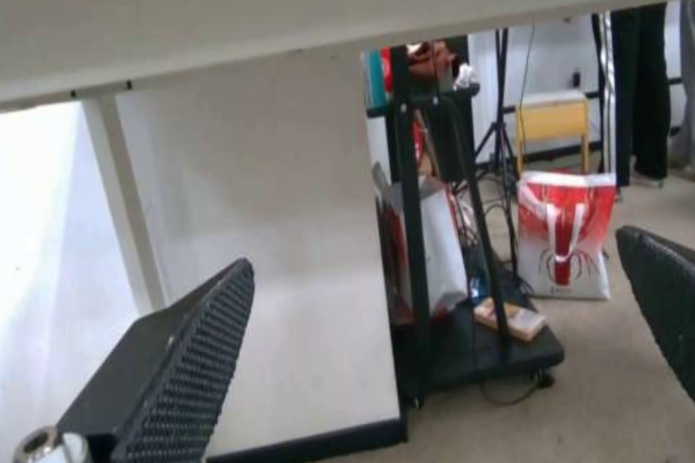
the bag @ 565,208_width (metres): 0.26
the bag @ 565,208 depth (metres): 1.38
